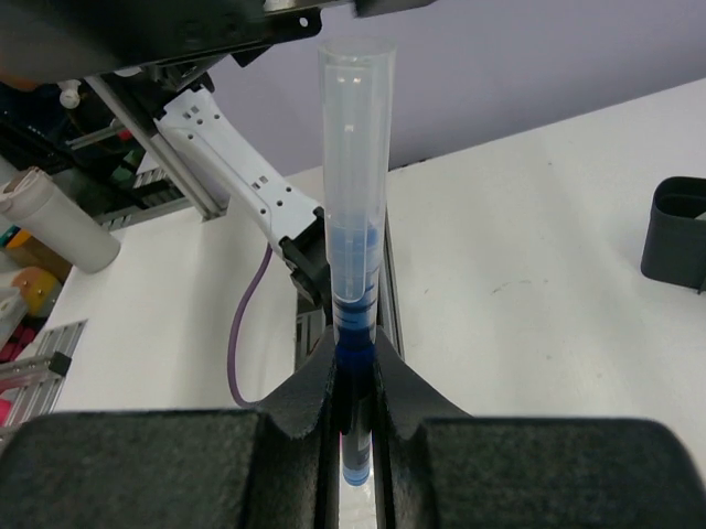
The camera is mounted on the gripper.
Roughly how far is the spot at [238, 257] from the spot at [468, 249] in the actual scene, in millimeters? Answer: About 349 millimeters, straight-line.
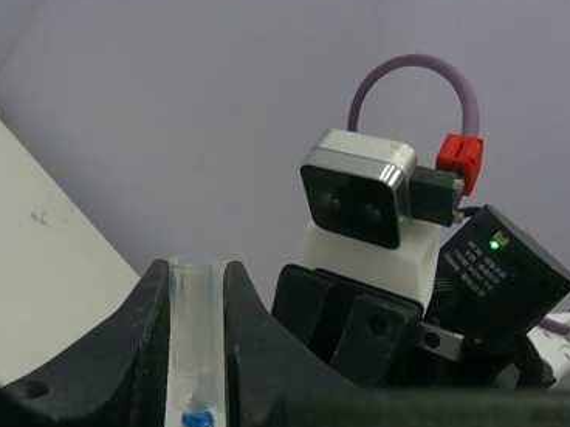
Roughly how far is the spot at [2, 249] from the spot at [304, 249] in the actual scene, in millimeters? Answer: About 542 millimeters, straight-line.
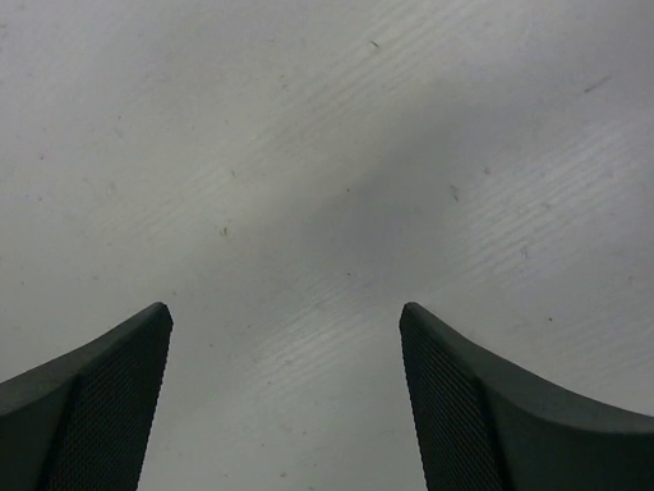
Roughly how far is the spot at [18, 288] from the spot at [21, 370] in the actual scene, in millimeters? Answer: About 52 millimeters, straight-line.
